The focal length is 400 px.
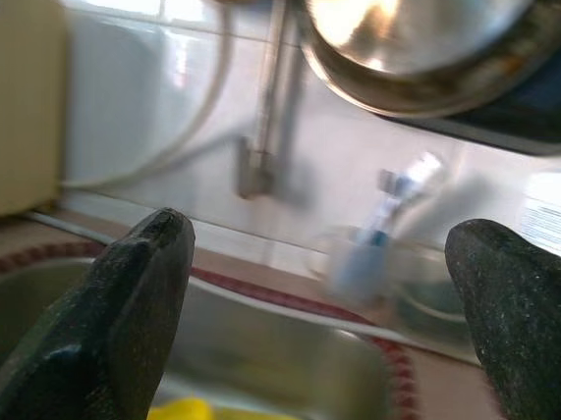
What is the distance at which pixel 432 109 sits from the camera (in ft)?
1.283

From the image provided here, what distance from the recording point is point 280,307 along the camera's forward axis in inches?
16.61

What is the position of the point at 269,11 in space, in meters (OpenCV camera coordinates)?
(-0.013, -0.229, 0.453)

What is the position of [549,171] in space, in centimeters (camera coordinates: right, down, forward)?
(26.3, -3.8, 38.2)

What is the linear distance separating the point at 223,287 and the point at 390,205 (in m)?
0.199

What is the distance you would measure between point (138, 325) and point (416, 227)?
43.6 centimetres

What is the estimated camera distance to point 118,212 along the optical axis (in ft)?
1.786

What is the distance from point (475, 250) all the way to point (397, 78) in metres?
0.322

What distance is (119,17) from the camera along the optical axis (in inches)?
19.74

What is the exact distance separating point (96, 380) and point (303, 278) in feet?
1.465

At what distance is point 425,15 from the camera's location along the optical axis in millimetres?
352

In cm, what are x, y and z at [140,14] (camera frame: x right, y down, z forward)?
(-17.5, -24.6, 49.5)

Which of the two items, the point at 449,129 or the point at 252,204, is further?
the point at 252,204

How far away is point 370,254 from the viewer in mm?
417

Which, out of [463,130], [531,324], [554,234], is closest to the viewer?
[531,324]

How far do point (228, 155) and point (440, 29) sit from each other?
10.65 inches

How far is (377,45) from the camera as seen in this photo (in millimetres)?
375

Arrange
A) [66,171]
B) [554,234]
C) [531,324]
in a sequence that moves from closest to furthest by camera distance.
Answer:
[531,324], [554,234], [66,171]

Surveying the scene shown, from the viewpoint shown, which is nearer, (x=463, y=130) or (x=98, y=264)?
(x=98, y=264)

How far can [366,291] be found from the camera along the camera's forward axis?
429mm

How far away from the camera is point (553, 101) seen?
370 millimetres

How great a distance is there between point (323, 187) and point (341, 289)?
0.406ft

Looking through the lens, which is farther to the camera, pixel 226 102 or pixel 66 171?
pixel 66 171
